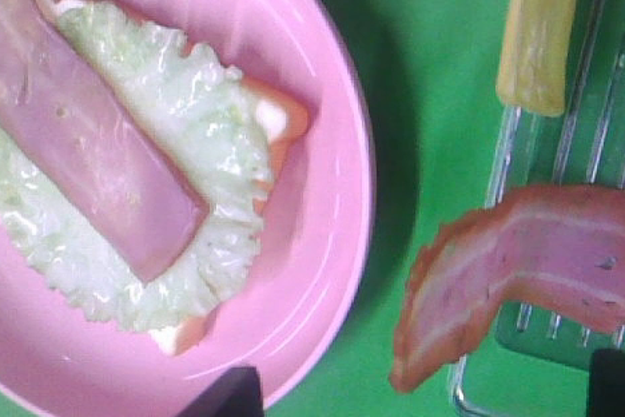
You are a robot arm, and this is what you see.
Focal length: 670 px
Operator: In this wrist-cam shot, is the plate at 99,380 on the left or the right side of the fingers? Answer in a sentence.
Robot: Relative to the end effector, the plate at 99,380 falls on the left.
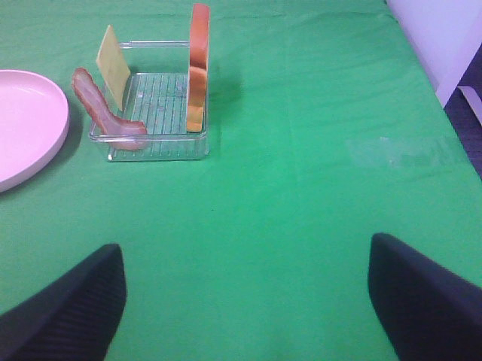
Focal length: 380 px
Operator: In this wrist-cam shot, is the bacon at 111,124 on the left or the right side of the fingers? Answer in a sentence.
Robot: Relative to the end effector, the bacon at 111,124 falls on the left.
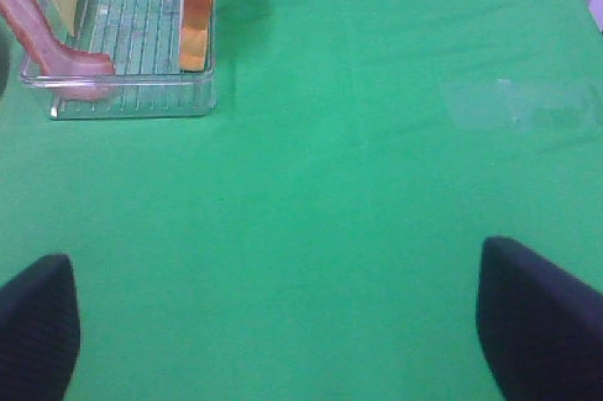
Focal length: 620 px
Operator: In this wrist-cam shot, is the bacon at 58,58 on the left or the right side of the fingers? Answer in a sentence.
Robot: Relative to the end effector, the bacon at 58,58 falls on the left.
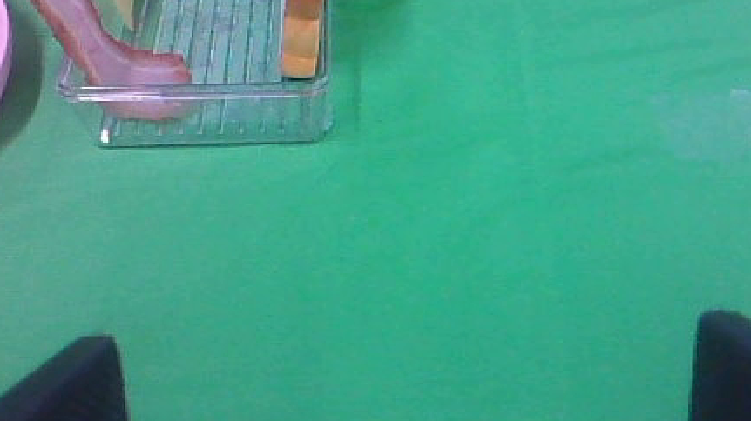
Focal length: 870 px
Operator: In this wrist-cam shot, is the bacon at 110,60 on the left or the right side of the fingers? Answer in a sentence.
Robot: Relative to the end effector, the bacon at 110,60 falls on the left.
